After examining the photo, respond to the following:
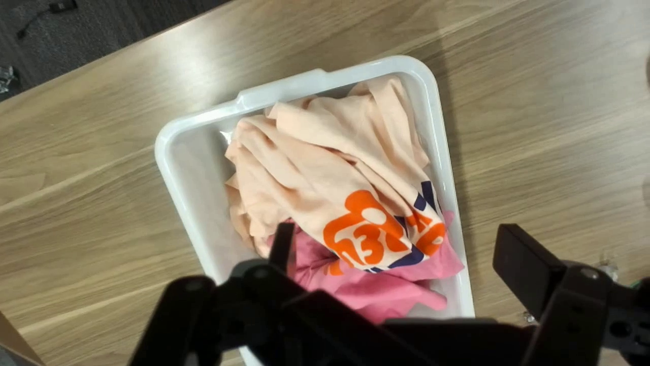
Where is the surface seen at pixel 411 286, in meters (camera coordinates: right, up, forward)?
(0.099, -0.118, 0.433)

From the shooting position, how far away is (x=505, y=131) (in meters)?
0.45

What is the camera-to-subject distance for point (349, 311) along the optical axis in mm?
92

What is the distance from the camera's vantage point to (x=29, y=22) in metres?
1.13

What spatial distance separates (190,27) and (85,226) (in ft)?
0.98

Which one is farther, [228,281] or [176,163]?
[176,163]

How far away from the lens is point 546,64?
1.376 feet

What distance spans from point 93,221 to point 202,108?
0.727 feet

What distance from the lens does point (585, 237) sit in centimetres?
49.9

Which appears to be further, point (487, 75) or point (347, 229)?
point (487, 75)

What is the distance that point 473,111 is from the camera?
1.435ft

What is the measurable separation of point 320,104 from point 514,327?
0.937 feet

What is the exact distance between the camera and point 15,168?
468mm

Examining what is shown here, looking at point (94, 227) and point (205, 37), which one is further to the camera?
point (94, 227)

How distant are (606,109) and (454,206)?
24.4cm

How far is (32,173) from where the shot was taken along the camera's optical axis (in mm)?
471

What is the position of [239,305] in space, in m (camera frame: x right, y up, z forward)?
(-0.026, -0.036, 0.111)

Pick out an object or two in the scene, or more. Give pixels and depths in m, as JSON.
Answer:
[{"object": "peach shirt", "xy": [315, 168], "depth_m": 0.332}, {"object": "pink shirt", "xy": [365, 295], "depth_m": 0.426}]
